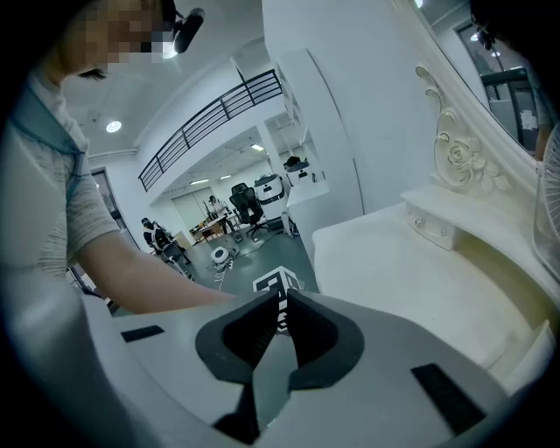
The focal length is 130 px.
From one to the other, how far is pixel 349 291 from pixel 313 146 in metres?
1.600

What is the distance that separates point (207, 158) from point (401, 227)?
434.1 centimetres

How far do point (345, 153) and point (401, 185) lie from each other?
0.519 meters

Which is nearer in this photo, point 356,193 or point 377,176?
point 377,176

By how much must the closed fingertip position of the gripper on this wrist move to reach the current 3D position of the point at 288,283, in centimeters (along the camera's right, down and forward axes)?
(1.5, 3.8, 8.6)

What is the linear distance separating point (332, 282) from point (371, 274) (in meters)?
0.090

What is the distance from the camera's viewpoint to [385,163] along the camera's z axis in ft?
1.656

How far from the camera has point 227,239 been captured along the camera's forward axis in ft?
11.463

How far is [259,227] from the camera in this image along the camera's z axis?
3.021 meters

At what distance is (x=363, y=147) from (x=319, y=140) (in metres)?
0.312

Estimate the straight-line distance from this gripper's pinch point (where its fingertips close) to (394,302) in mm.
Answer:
231

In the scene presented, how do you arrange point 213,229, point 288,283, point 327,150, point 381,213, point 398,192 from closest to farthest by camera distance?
point 288,283 → point 381,213 → point 398,192 → point 327,150 → point 213,229

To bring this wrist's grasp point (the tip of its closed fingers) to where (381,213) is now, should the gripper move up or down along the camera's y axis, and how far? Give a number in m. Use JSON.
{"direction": "up", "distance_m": 0.098}

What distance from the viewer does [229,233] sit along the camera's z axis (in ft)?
12.701

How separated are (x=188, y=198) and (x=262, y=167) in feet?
11.206

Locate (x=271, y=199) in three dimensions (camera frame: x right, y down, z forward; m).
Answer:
(-0.220, -0.503, 2.523)

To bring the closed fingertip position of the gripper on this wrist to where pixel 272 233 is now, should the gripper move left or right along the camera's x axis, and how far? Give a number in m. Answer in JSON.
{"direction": "left", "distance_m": 0.207}

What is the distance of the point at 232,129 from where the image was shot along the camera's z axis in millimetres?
2725

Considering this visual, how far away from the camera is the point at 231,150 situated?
3456mm

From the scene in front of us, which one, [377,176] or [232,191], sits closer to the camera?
[377,176]

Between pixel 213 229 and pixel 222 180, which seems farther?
pixel 222 180

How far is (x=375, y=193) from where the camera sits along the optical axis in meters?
0.714

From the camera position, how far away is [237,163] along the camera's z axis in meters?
4.462

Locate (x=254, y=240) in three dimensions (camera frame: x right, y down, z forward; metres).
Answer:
(-0.605, 0.319, 2.721)

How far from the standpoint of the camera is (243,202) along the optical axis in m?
2.532

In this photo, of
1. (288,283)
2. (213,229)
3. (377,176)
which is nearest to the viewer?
(288,283)

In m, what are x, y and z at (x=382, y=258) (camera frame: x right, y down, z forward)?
(0.239, 0.081, 0.268)
